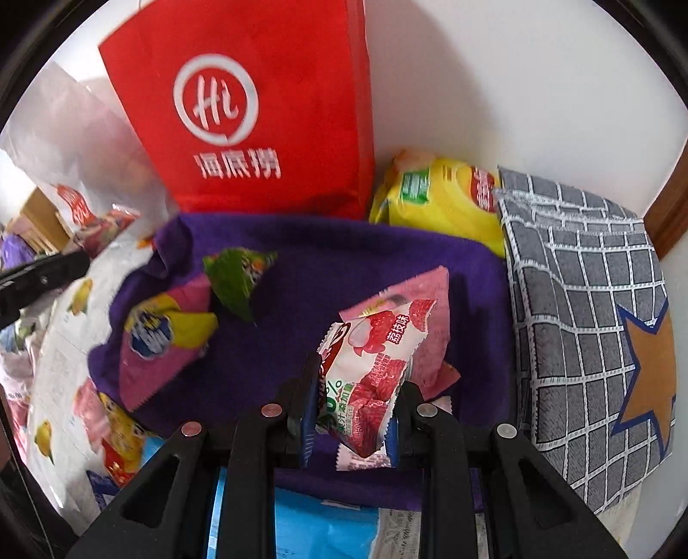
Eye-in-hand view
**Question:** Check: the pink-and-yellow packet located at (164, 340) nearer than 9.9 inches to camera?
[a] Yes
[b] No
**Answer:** a

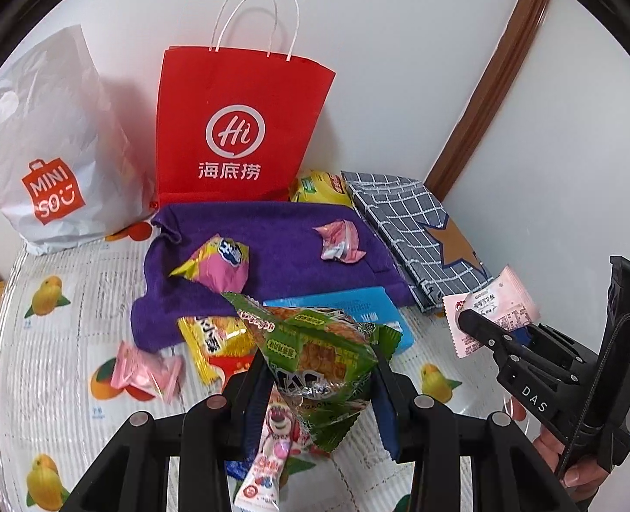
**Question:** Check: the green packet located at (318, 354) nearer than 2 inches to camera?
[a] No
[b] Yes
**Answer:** a

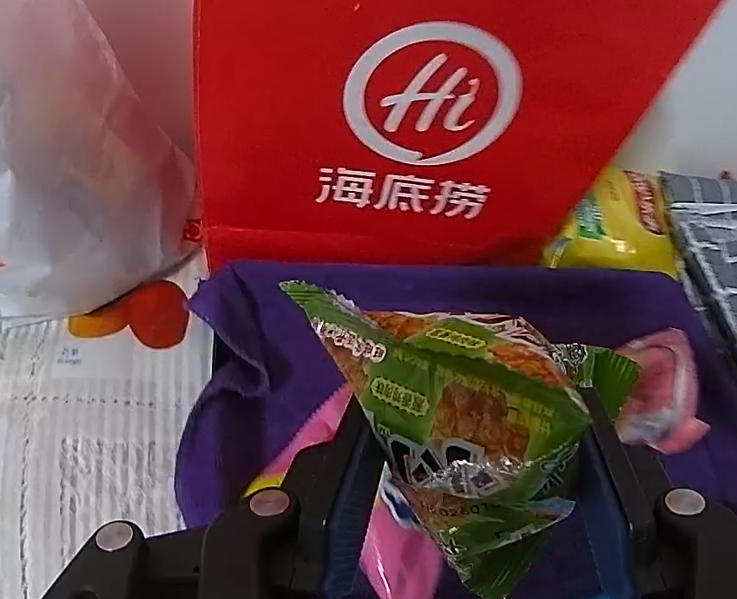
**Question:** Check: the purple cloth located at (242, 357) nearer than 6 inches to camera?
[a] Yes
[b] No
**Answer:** b

